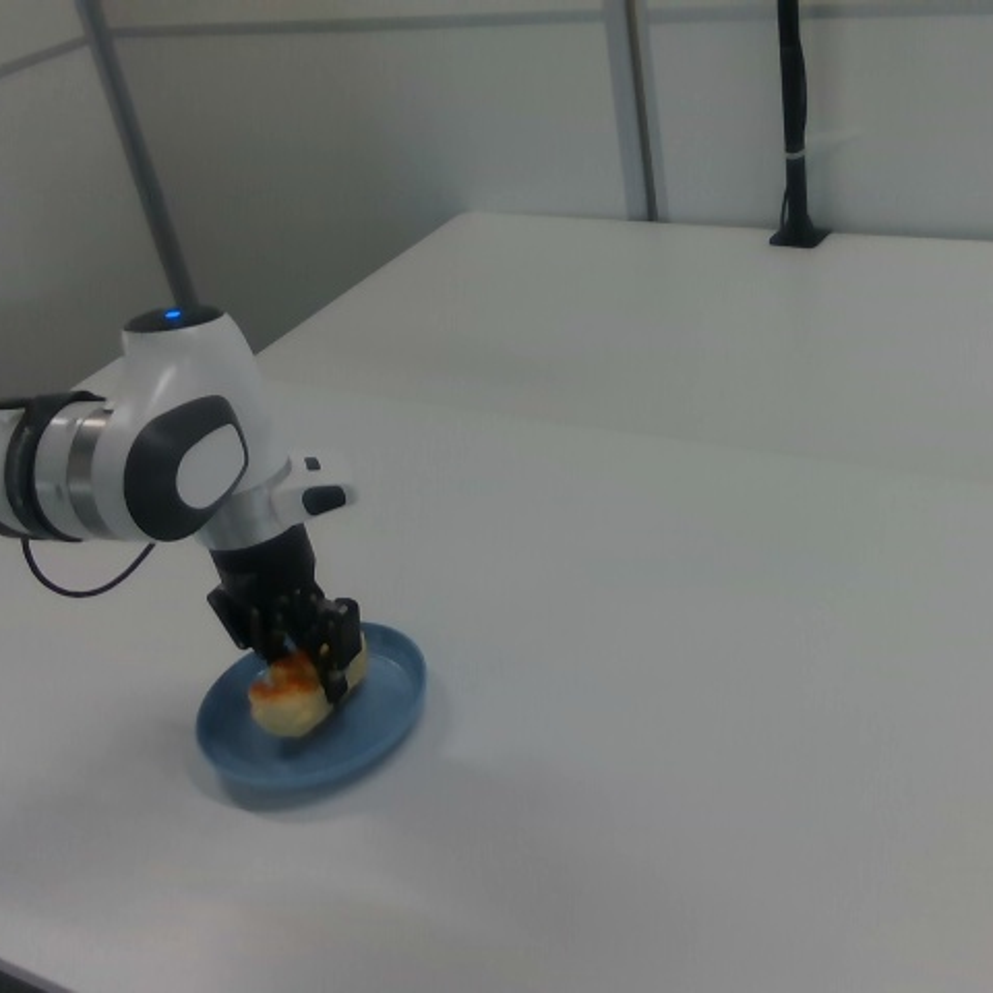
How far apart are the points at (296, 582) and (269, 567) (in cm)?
2.8
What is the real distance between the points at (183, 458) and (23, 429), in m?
0.117
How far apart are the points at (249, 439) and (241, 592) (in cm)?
13.6
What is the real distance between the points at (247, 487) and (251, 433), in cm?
4.2
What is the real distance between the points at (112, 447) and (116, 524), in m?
0.053
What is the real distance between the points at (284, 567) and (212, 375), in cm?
17.5
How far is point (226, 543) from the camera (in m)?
0.951
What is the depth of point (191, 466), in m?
0.842
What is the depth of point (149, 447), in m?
0.822
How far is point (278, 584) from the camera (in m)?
0.985
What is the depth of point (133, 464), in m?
0.817
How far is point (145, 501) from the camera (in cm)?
82.5
